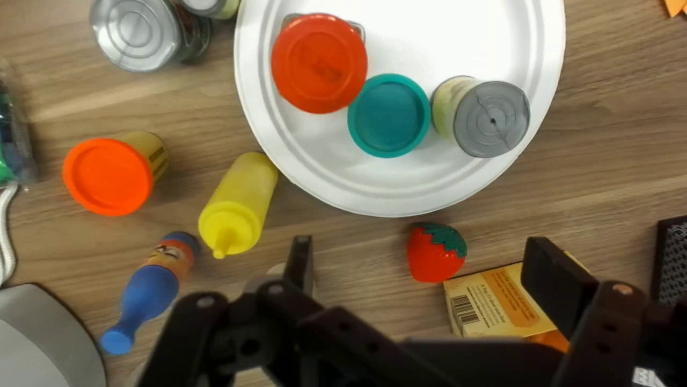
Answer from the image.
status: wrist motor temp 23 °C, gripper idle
What's the depth to the point at (267, 100), in mm? No need to be exact. Digits only.
269
From this vantage point, how far off is the point at (496, 370), in mm? No need to be exact. Digits only.
86
Give the depth of the red strawberry toy seen at (435, 255) relative to the camera. Measure in mm. No need to be exact. Digits only.
294
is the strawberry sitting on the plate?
No, it's on the wood-grain surface outside the plate.
Compared with the point at (501, 127), is the point at (628, 115) closer to the camera?
No
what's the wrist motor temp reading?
23 °C
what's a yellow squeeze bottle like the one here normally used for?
Dispensing mustard or other sauces
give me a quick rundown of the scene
A wood-grain surface holds a white plate with a few lidded containers on it. Around the plate are a toy strawberry, a yellow squeeze bottle, a blue bottle, a yellow-orange box and some cans. Black gripper parts show along the bottom edge.
